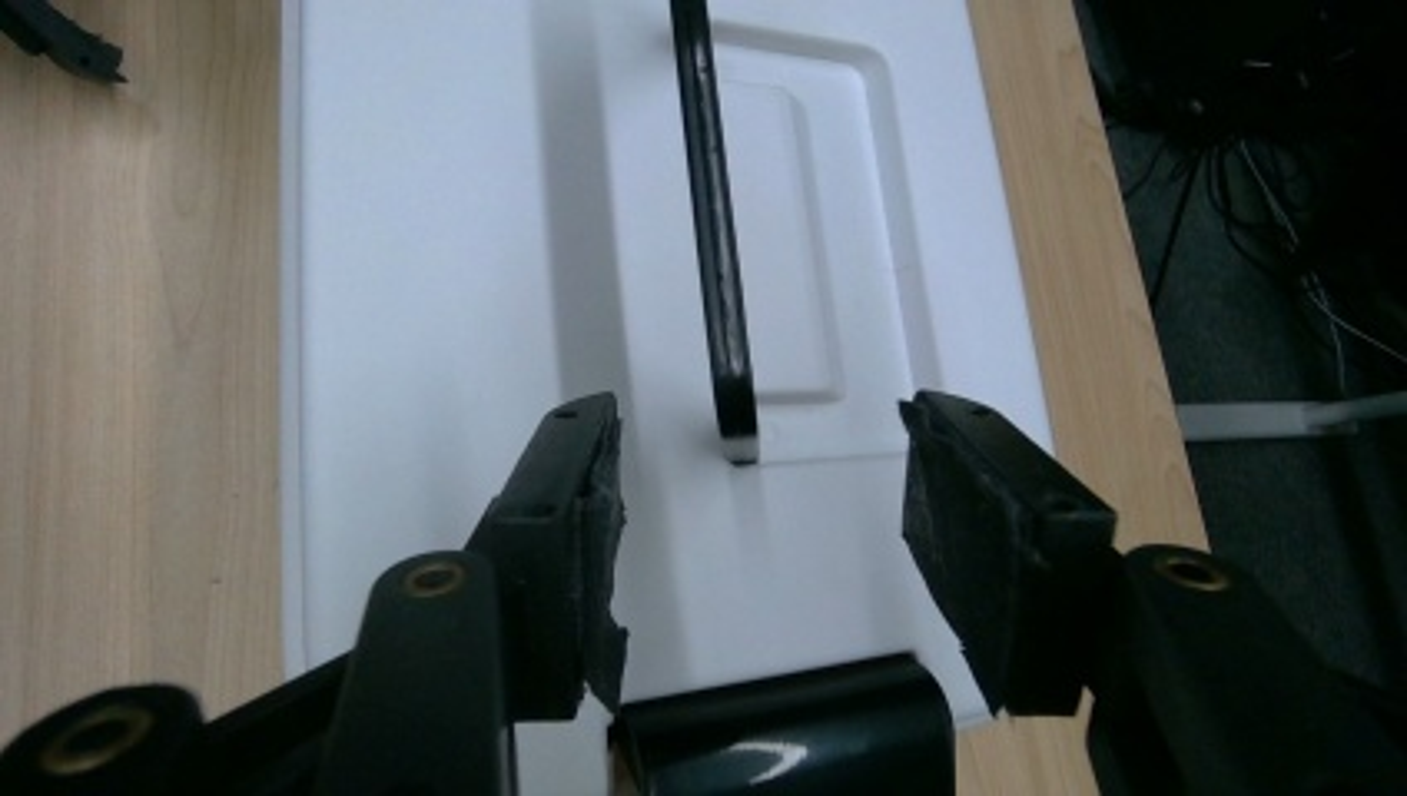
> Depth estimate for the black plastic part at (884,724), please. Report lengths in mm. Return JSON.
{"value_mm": 144}
